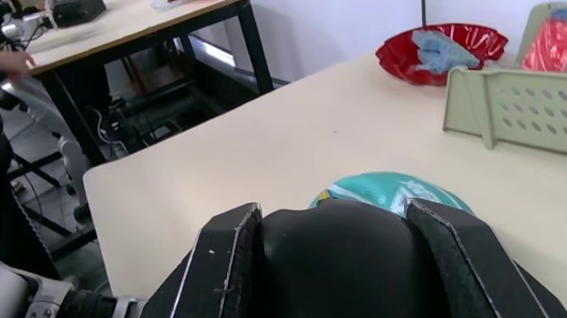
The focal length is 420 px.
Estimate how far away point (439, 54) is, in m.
0.762
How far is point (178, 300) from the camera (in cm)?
6.3
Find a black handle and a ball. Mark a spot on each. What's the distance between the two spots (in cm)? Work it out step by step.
Black handle: at (331, 307), depth ≈ 6.9 cm
Ball: at (390, 191), depth ≈ 31.9 cm
Gap across the image ≈ 6.9 cm
Depth gap = 31.9 - 6.9 = 25.0 cm
Distance = √(gap across the image² + depth gap²) = √(6.9² + 25.0²) = 25.9 cm
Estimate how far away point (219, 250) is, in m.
0.071
